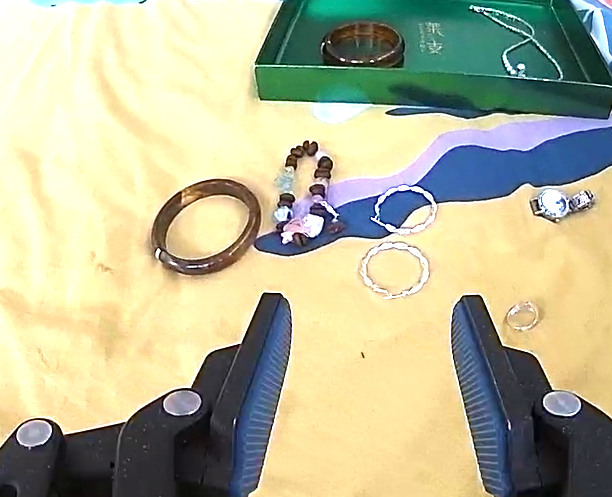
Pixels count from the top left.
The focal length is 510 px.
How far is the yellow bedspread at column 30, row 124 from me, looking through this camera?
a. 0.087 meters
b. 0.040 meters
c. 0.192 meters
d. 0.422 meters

d

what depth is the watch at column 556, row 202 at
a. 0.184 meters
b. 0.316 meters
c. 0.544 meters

b

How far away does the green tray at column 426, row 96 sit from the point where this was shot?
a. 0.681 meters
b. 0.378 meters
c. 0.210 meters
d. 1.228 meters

b

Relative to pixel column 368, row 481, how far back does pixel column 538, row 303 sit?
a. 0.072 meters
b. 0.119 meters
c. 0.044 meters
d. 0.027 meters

c

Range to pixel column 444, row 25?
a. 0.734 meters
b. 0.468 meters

b

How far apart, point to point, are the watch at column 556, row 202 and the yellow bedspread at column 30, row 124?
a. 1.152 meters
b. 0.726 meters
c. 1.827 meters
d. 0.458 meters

d

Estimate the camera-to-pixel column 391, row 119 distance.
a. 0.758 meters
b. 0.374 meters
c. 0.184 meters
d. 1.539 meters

b

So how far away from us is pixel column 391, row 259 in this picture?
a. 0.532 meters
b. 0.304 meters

b

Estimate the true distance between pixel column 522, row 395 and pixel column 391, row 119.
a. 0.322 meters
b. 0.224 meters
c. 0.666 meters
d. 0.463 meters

a

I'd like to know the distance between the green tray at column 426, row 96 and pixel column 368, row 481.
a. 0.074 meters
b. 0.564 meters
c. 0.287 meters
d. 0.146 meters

c

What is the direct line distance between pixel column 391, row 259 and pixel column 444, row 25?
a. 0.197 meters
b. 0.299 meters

b

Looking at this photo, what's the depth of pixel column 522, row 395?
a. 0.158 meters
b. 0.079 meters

b

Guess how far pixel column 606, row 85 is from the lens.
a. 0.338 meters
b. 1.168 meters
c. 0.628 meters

a

